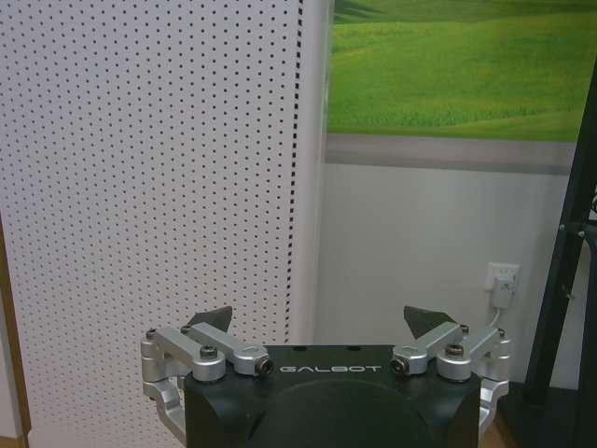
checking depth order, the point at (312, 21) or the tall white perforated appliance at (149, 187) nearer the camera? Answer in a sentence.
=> Between the point at (312, 21) and the tall white perforated appliance at (149, 187), the one that comes first in depth is the point at (312, 21).
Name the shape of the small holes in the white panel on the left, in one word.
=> Round
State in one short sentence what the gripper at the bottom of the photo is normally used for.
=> It is normally used for grasping and holding objects.
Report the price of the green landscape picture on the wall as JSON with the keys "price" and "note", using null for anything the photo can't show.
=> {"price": null, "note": "The price can't be told from the photo."}
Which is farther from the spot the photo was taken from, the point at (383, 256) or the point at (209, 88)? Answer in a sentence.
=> Of the point at (383, 256) and the point at (209, 88), the camera is farther from the point at (383, 256).
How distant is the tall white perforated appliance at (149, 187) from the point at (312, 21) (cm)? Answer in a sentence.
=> Going straight from the point at (312, 21) to the tall white perforated appliance at (149, 187) covers 34.7 cm.
